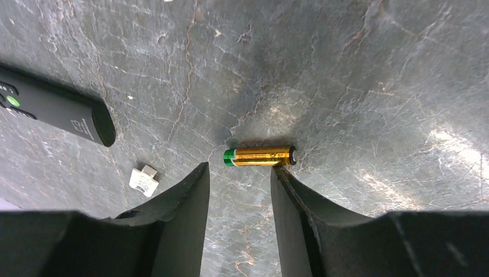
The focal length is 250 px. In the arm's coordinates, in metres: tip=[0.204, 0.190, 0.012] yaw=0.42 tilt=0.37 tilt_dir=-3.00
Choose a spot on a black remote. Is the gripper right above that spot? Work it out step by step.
Black remote: at (41, 100)
Going straight down, the gripper lands at: (240, 167)
Error right in the picture ≈ -0.140 m
Error up in the picture ≈ 0.019 m
Picture right, in the arm's axes = (cos(yaw), sin(yaw)) = (cos(0.42), sin(0.42)) = (0.913, 0.408)
Picture up, in the arm's axes = (-sin(yaw), cos(yaw)) = (-0.408, 0.913)
Move = error right × picture right + error up × picture up = -0.140 × (0.913, 0.408) + 0.019 × (-0.408, 0.913) = (-0.136, -0.040) m
Target = tip + move = (0.204, 0.190) + (-0.136, -0.040) = (0.068, 0.150) m
Distance to move = √((-0.136)² + (-0.040)²) = 0.142 m
Lined up (within 0.02 m)? 0.142 ≥ 0.02, so no
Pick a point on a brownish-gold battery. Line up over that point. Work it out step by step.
Brownish-gold battery: at (270, 156)
Going straight down, the gripper lands at: (240, 167)
Error right in the picture ≈ 0.017 m
Error up in the picture ≈ 0.016 m
Picture right, in the arm's axes = (cos(yaw), sin(yaw)) = (cos(0.42), sin(0.42)) = (0.913, 0.408)
Picture up, in the arm's axes = (-sin(yaw), cos(yaw)) = (-0.408, 0.913)
Move = error right × picture right + error up × picture up = 0.017 × (0.913, 0.408) + 0.016 × (-0.408, 0.913) = (0.009, 0.022) m
Target = tip + move = (0.204, 0.190) + (0.009, 0.022) = (0.213, 0.212) m
Distance to move = √(0.009² + 0.022²) = 0.024 m
Lined up before the move (within 0.02 m)? 0.024 ≥ 0.02, so no
